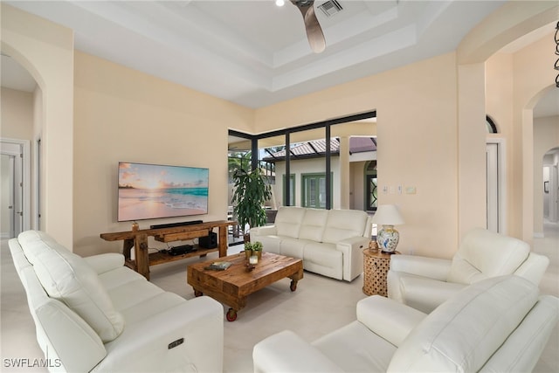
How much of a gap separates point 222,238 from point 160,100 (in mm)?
2580

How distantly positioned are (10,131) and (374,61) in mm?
6684

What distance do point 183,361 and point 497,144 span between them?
20.1 ft

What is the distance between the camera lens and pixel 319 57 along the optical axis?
3953 millimetres

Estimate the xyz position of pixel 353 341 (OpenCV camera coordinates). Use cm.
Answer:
(42, 88, 140)

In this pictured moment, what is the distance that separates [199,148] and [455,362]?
15.3 ft

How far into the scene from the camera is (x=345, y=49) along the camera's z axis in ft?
12.3

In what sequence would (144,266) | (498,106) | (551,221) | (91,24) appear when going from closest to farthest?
(91,24) < (144,266) < (498,106) < (551,221)

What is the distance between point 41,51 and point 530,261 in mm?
4693

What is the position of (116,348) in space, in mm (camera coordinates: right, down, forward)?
(-780, 774, 1178)

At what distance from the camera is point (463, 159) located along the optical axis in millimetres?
3279

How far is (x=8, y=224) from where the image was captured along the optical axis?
17.8 feet

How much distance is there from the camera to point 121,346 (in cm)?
119

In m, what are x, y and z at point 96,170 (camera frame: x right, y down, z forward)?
(-2.61, -0.22, 3.51)

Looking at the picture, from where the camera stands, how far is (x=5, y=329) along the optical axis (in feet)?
7.18

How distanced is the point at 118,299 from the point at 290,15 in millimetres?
3607

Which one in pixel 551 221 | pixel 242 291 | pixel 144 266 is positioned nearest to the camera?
pixel 242 291

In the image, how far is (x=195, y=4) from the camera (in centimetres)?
300

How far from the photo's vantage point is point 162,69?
383 cm

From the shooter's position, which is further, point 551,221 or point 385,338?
point 551,221

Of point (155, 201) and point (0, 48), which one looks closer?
point (0, 48)

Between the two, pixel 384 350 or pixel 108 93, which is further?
pixel 108 93

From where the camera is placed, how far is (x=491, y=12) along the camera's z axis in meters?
2.60
